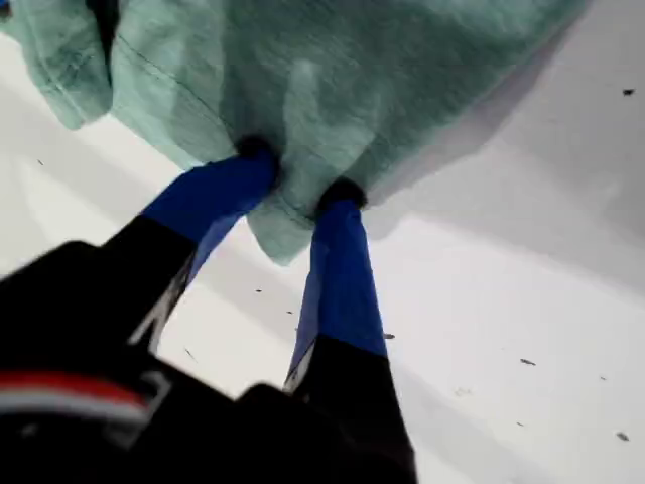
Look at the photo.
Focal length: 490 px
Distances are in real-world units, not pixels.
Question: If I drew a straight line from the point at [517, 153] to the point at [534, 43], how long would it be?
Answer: approx. 27 millimetres

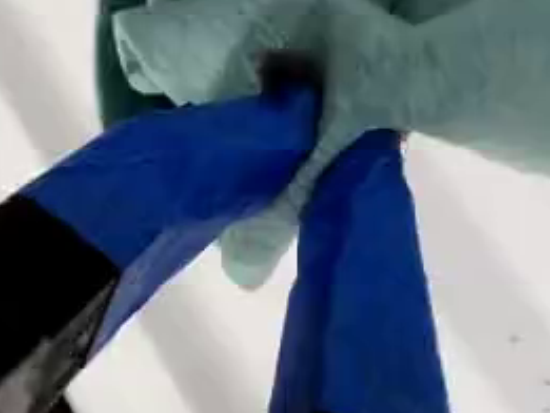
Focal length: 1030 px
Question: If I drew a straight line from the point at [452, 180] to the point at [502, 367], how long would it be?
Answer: approx. 59 millimetres

